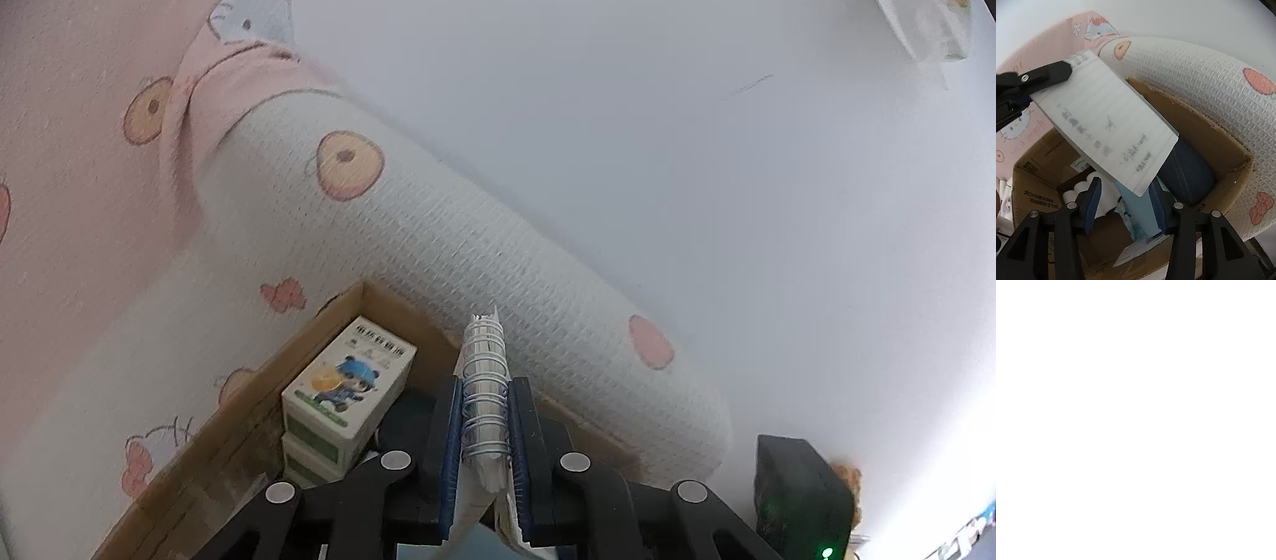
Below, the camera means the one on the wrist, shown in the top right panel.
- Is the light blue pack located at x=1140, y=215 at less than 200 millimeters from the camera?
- yes
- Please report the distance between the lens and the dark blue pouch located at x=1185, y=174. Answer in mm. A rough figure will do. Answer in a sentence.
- The camera depth at the dark blue pouch located at x=1185, y=174 is 157 millimeters.
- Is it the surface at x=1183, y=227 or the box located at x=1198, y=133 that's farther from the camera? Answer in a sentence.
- Comparing how far the surface at x=1183, y=227 and the box located at x=1198, y=133 are from the camera, the farther is the box located at x=1198, y=133.
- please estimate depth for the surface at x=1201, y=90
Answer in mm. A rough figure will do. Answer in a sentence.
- The camera is separated from the surface at x=1201, y=90 by 139 millimeters.
